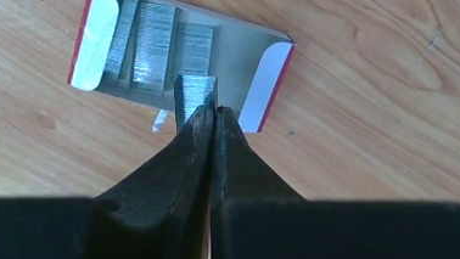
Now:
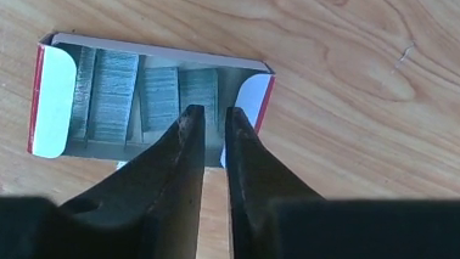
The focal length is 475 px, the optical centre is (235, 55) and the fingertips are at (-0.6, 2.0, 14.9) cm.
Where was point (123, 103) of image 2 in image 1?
[161, 54]
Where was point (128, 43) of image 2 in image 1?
out of view
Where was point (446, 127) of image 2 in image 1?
out of view
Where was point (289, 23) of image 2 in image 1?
[321, 1]
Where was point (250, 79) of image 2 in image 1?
[273, 46]
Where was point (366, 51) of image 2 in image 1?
[395, 36]
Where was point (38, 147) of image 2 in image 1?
[76, 79]
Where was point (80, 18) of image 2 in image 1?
out of view
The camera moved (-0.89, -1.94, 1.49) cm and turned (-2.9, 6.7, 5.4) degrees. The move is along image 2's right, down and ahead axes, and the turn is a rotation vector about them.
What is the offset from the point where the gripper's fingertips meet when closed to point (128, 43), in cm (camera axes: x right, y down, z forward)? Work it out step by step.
In image 1: out of view, so can't triangulate
Estimated depth ≈ 14.6 cm
Right of the camera = (x - centre x) × depth / focal length = (128 - 235) × 14.6 / 475 = -3.3 cm
Down from the camera = (y - centre y) × depth / focal length = (43 - 55) × 14.6 / 475 = -0.4 cm
Offset = (right, down, depth) - fingertips = (-3.3, -0.4, 14.6) - (-0.6, 2.0, 14.9) = (-2.7, -2.4, -0.3) cm
If I closed now, would that point be between the fingertips? no
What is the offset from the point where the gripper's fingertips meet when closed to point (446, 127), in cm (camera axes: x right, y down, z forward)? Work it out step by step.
In image 1: out of view, so can't triangulate
Estimated depth ≈ 19.0 cm
Right of the camera = (x - centre x) × depth / focal length = (446 - 235) × 19.0 / 475 = 8.4 cm
Down from the camera = (y - centre y) × depth / focal length = (127 - 55) × 19.0 / 475 = 2.9 cm
Offset = (right, down, depth) - fingertips = (8.4, 2.9, 19.0) - (-0.6, 2.0, 14.9) = (9.0, 0.9, 4.1) cm
If I closed now, would that point be between the fingertips? no
